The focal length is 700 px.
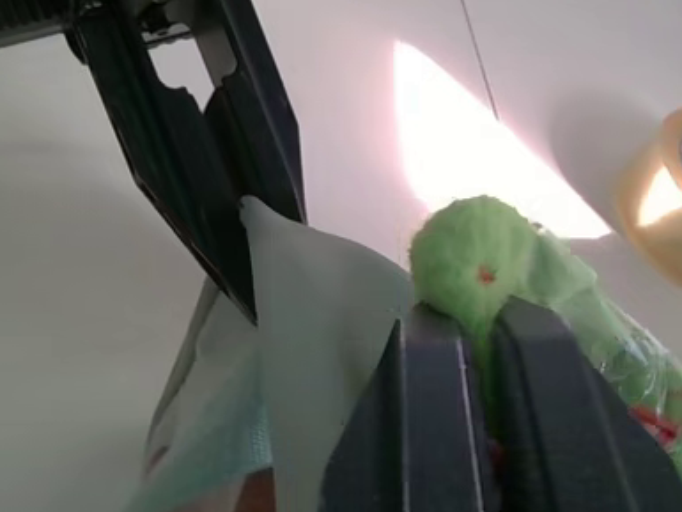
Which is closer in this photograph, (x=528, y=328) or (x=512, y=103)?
(x=528, y=328)

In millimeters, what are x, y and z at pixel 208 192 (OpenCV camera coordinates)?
(-27, -13, 146)

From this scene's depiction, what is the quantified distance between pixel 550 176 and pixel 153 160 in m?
0.294

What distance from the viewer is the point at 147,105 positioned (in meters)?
0.144

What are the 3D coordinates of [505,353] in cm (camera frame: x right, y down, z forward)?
(1.8, 1.0, 7.4)

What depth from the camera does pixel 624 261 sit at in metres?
0.369

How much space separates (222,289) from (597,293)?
0.265ft

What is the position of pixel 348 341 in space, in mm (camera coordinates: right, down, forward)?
(1, 13, 104)

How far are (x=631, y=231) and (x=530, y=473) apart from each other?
1.161 ft

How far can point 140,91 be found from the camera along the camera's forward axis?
144mm

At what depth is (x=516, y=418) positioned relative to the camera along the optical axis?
6.5cm

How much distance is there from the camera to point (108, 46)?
14.3 cm

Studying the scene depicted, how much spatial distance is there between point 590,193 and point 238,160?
11.44 inches

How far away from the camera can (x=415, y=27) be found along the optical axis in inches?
17.14

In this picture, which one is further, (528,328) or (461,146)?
(461,146)

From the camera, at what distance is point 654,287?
364 mm

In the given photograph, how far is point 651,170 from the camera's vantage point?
0.368 m

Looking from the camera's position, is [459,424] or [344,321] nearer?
[459,424]

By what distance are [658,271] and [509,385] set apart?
341 millimetres

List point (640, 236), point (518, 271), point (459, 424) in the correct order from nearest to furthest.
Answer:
point (459, 424) < point (518, 271) < point (640, 236)

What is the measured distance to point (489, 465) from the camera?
6.3 cm

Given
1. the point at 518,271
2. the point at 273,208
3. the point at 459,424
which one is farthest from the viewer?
the point at 273,208
